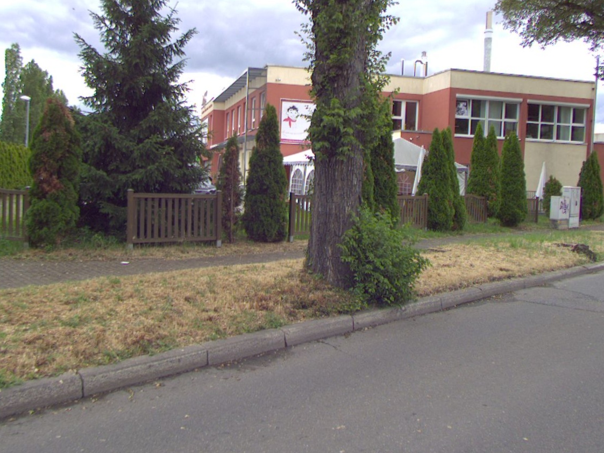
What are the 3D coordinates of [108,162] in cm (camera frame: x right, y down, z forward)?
(-416, -132, 1108)

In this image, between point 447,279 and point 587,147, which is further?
point 587,147

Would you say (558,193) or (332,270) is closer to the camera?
(332,270)

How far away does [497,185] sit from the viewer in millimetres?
19077

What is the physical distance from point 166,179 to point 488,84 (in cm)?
2116

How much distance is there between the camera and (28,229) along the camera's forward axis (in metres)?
8.95

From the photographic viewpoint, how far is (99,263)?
27.9ft

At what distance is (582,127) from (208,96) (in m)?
25.9

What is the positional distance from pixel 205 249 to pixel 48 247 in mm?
2892

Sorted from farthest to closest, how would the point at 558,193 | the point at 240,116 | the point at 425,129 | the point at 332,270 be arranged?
1. the point at 240,116
2. the point at 425,129
3. the point at 558,193
4. the point at 332,270

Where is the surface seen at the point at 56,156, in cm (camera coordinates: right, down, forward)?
(-428, -117, 888)

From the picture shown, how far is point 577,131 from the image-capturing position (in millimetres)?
30447

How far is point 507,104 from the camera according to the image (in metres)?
28.2

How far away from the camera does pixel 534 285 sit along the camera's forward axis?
953 centimetres

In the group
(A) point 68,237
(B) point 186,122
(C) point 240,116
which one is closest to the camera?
(A) point 68,237

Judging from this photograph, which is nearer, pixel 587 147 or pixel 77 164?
pixel 77 164

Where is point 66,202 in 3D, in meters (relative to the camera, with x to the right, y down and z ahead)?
(-4.19, -0.40, 9.12)

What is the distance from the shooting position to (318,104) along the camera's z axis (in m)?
6.54

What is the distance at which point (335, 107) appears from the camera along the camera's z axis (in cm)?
615

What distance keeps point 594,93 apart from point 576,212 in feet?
34.3

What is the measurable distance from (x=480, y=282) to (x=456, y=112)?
1016 inches

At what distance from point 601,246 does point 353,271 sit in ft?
31.4

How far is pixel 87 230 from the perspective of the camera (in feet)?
33.2
